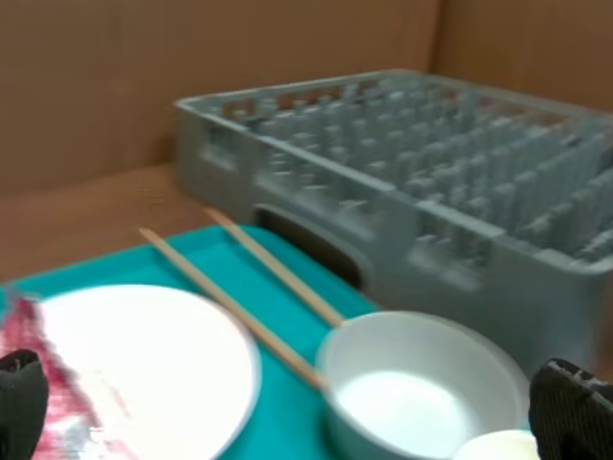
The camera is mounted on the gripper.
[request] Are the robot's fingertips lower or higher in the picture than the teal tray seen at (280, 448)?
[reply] higher
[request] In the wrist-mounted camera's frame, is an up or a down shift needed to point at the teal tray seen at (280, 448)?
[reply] down
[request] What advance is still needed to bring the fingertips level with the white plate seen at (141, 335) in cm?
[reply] 21.9
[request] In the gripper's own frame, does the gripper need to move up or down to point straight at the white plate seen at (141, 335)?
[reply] down
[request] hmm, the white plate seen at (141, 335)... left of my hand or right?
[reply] left
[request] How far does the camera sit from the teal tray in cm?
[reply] 30.2
